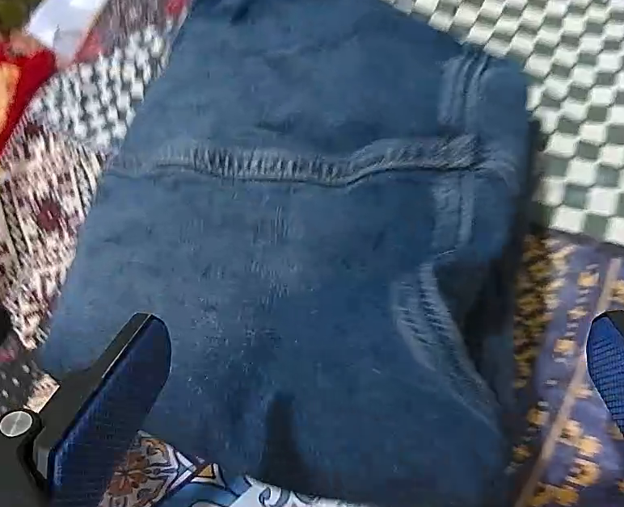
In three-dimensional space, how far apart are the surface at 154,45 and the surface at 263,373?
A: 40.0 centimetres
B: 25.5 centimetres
A
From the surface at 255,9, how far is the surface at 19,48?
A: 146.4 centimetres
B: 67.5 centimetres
B
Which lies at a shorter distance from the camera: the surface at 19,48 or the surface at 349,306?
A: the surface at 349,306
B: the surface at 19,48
A
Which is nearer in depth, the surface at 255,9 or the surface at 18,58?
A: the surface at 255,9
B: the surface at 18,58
A
